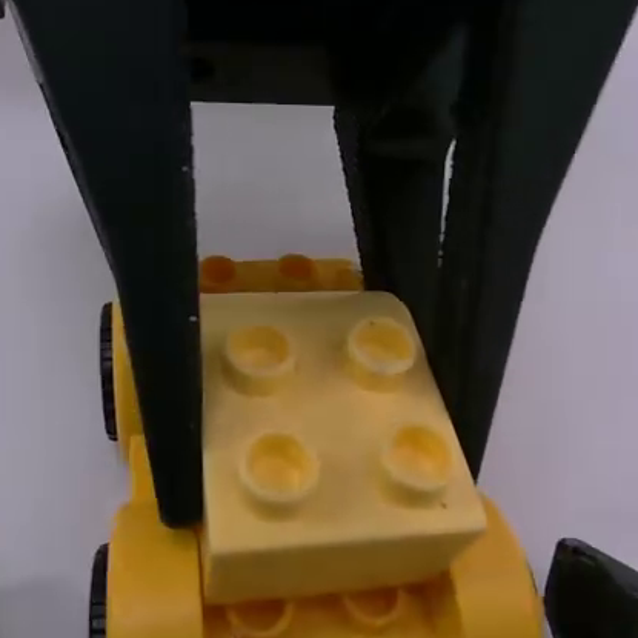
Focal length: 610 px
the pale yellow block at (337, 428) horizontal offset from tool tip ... right: 10 millimeters
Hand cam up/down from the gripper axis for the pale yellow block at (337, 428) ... up
